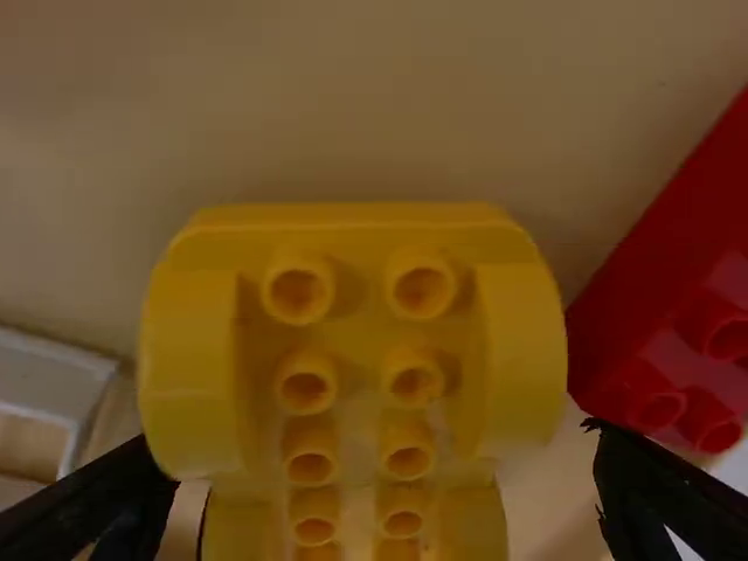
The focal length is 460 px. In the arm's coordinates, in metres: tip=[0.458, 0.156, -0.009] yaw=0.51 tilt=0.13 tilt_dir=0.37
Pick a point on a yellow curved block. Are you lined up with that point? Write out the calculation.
Yellow curved block: at (348, 359)
Where the gripper would land: (386, 450)
Offset right in the picture ≈ -0.008 m
Offset up in the picture ≈ 0.033 m
Picture right, in the arm's axes = (cos(yaw), sin(yaw)) = (cos(0.51), sin(0.51)) = (0.873, 0.488)
Picture up, in the arm's axes = (-sin(yaw), cos(yaw)) = (-0.488, 0.873)
Move = offset right × picture right + offset up × picture up = -0.008 × (0.873, 0.488) + 0.033 × (-0.488, 0.873) = (-0.023, 0.025) m
Target = tip + move = (0.458, 0.156) + (-0.023, 0.025) = (0.435, 0.181) m
Distance to move = √((-0.023)² + 0.025²) = 0.034 m
Lined up (within 0.02 m)? 0.034 ≥ 0.02, so no
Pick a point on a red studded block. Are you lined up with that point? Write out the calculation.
Red studded block: at (658, 321)
Where the gripper would land: (386, 450)
Offset right in the picture ≈ 0.042 m
Offset up in the picture ≈ 0.035 m
Picture right, in the arm's axes = (cos(yaw), sin(yaw)) = (cos(0.51), sin(0.51)) = (0.873, 0.488)
Picture up, in the arm's axes = (-sin(yaw), cos(yaw)) = (-0.488, 0.873)
Move = offset right × picture right + offset up × picture up = 0.042 × (0.873, 0.488) + 0.035 × (-0.488, 0.873) = (0.020, 0.051) m
Target = tip + move = (0.458, 0.156) + (0.020, 0.051) = (0.478, 0.207) m
Distance to move = √(0.020² + 0.051²) = 0.055 m
Lined up (within 0.02 m)? 0.055 ≥ 0.02, so no
